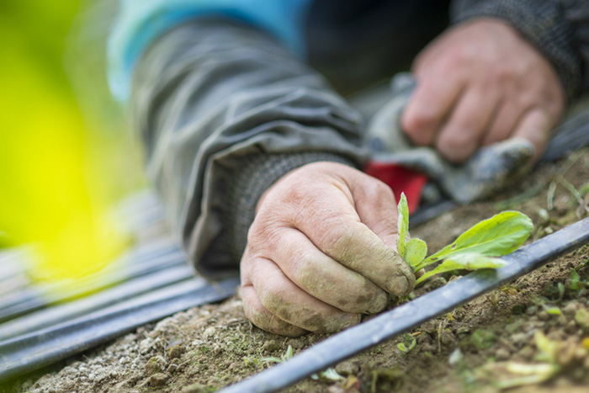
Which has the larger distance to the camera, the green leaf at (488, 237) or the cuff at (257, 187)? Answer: cuff
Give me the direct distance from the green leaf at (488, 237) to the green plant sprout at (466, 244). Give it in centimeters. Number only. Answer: 1.0
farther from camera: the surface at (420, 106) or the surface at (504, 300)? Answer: surface at (420, 106)
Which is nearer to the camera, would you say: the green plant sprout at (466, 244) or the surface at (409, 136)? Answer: green plant sprout at (466, 244)
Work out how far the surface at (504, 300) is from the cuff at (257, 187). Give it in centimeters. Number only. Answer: 15.6
